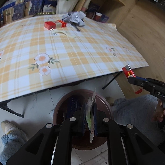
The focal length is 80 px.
1. What depth would a depth sensor at the camera report for the round brown plastic bin near (105, 105)? Roughly is fine.
about 34 cm
2. If I'm looking through this camera, how far away is the point at (46, 83)? Roughly is fine.
about 14 cm
3. depth check: the point at (107, 94) beyond the point at (24, 98)? Return a boolean.
true
4. Which has the larger distance to the camera, the point at (56, 81) or the point at (89, 89)?
the point at (89, 89)
5. How much is the distance from the point at (89, 89) to the round brown plastic bin near (105, 105)? Roughly is fine.
about 42 cm
6. I want to know how far the point at (84, 146) is from the point at (69, 101). Roughly is fine.
about 20 cm
7. Let me know the depth of the point at (69, 101). Roughly is fine.
about 31 cm
